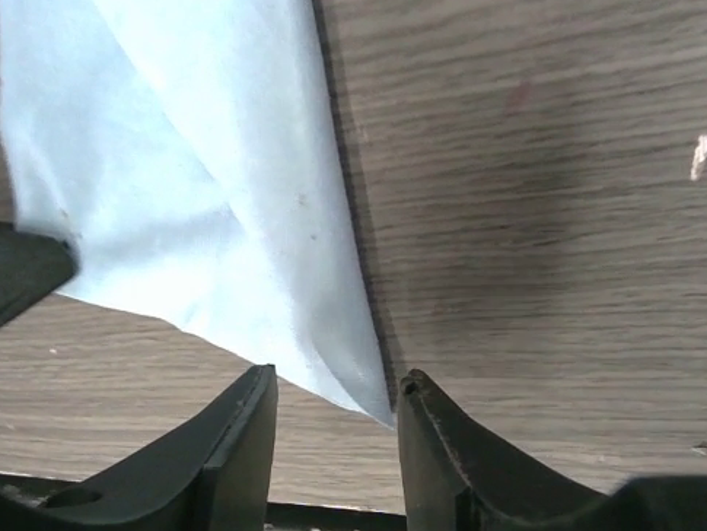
Estimate the camera's range to the point at [263, 304]. (Unit: millimetres) No need to be exact.
165 millimeters.

Can you tell me which is farther away, the point at [158, 347] or the point at [268, 380]?
The point at [158, 347].

In terms of distance to the camera, which is greater: the point at [59, 445] or the point at [156, 31]?
The point at [59, 445].

What's the depth to the point at [405, 350]? (Unit: millimetres) No need to be exact.
158 millimeters.

Estimate depth: the point at [129, 2]. (Unit: millimetres) No need to be exact.
146 millimeters.

